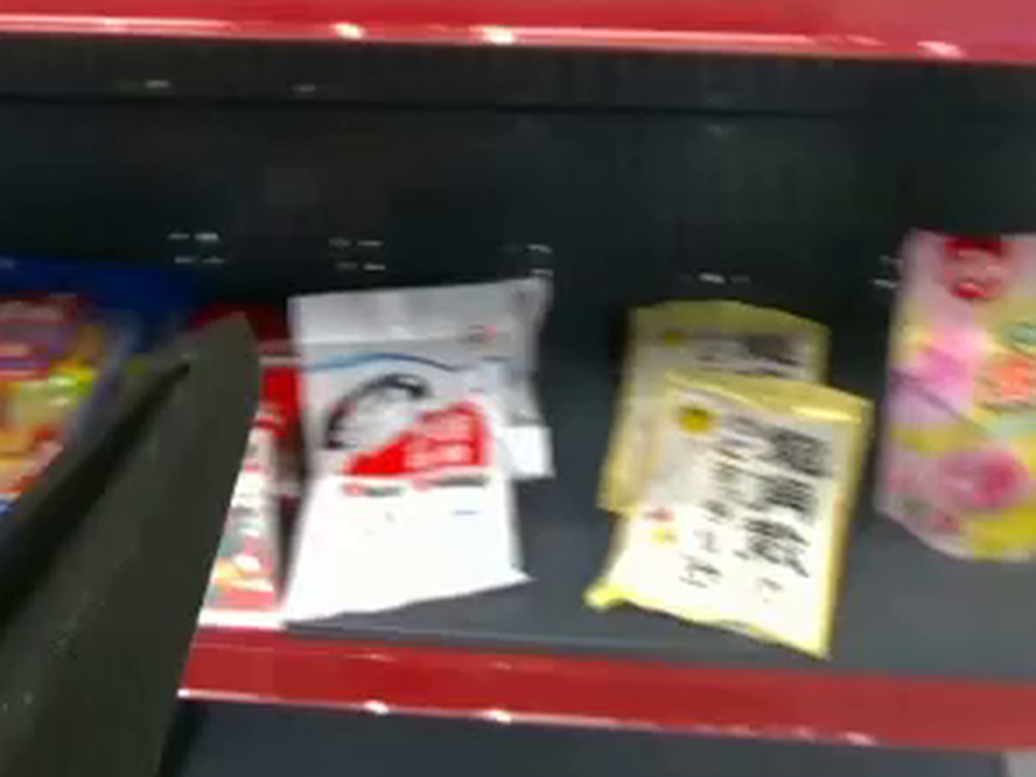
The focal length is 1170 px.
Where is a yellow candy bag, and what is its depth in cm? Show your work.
Position in the image: (736, 519)
Edge pixels: (635, 480), (843, 526)
Size in pixels = √((843 - 635)² + (526 - 480)²) = 213 px
Real size ≈ 12.8 cm
Depth = focal length × real size / size in pixels = 1170 × 12.8 / 213 = 70.3 cm
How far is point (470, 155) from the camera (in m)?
0.79
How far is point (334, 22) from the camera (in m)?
0.37
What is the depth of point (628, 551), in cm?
67.7
